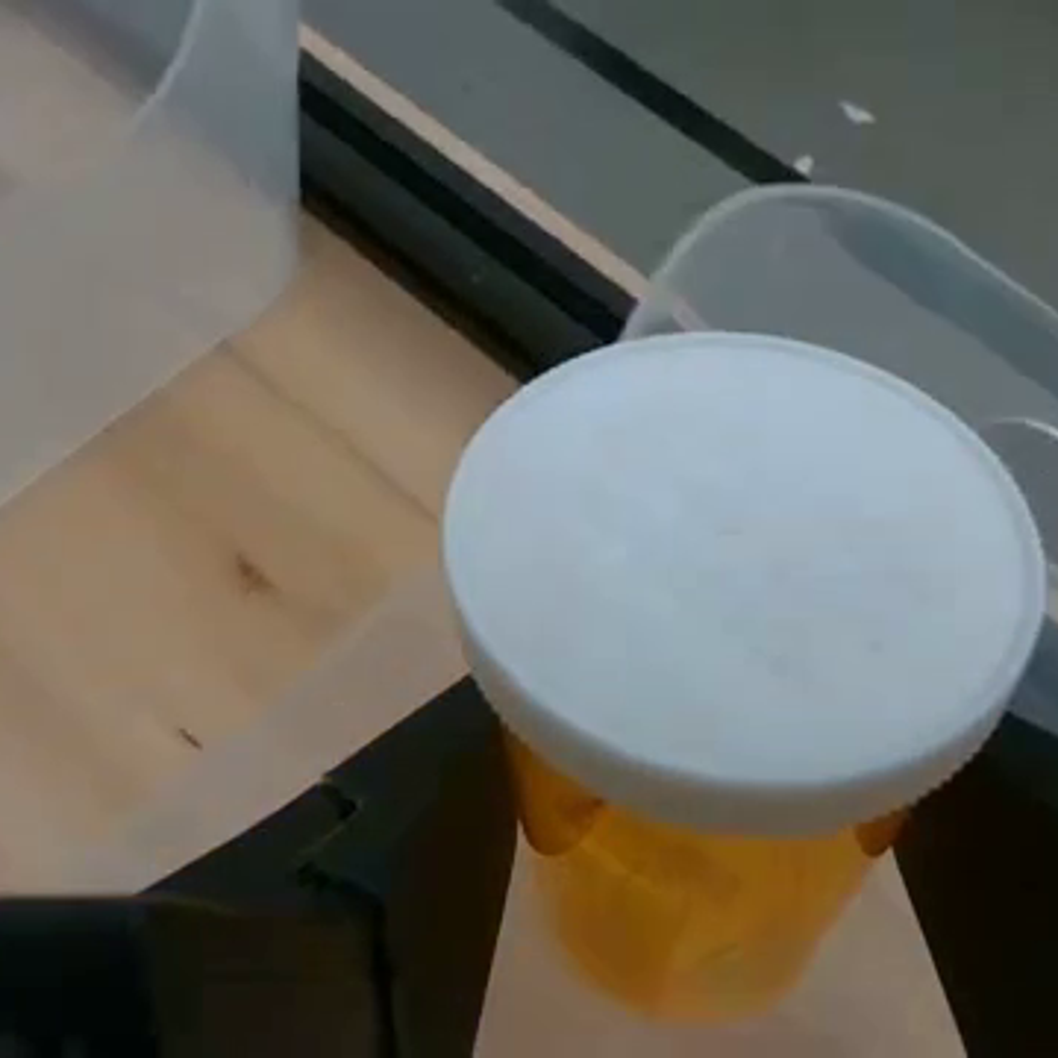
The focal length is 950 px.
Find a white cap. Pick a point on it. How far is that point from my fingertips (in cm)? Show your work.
Where the fingertips would meet: at (712, 698), depth ~ 10.9 cm
White cap: at (747, 559), depth ~ 7.0 cm
Forward = object depth - fingertip depth = 7.0 - 10.9 = -3.9 cm
Right of the fingertips ~ -0.1 cm
Down from the fingertips ~ -1.7 cm
Distance = sqrt(forward**2 + right**2 + down**2) = sqrt((-3.9)**2 + (-0.1)**2 + (-1.7)**2) = 4.3 cm
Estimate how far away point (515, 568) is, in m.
0.07
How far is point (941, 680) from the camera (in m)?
0.06
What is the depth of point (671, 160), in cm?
148.6
